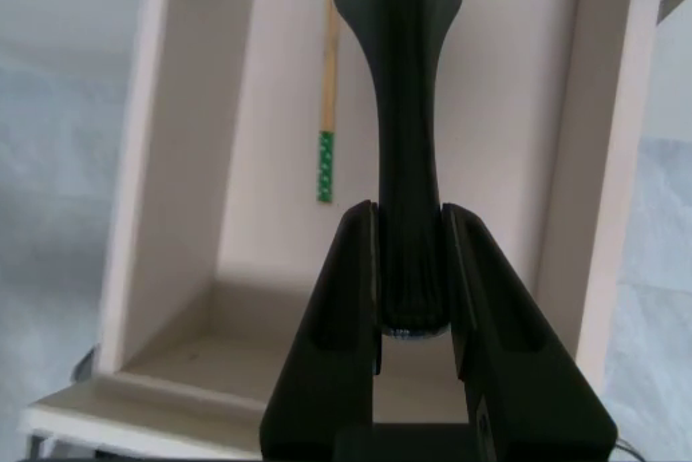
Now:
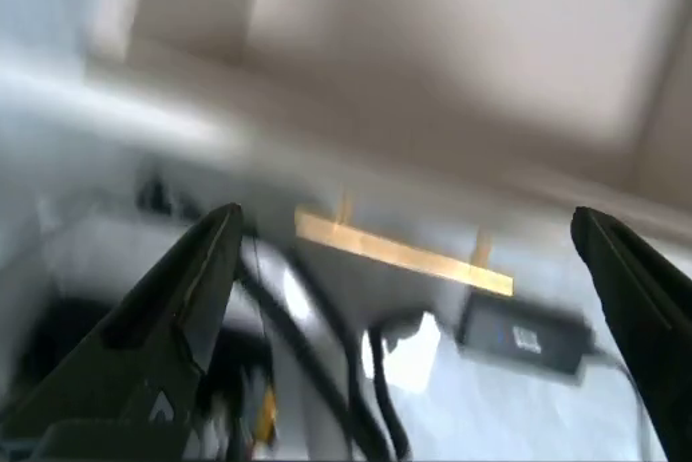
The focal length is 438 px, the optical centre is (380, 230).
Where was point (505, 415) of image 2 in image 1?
out of view
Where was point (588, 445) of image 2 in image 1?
out of view
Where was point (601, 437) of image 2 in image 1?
out of view
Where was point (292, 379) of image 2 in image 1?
out of view
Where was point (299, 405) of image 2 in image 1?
out of view
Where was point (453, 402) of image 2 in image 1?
out of view
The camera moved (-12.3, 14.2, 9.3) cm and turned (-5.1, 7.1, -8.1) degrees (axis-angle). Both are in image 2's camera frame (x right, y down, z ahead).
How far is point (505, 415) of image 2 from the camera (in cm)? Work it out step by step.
Same point in image 1: out of view, so can't triangulate
Depth by eye ≈ 82.4 cm
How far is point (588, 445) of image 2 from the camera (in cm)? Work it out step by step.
Same point in image 1: out of view, so can't triangulate
Depth by eye ≈ 83.2 cm
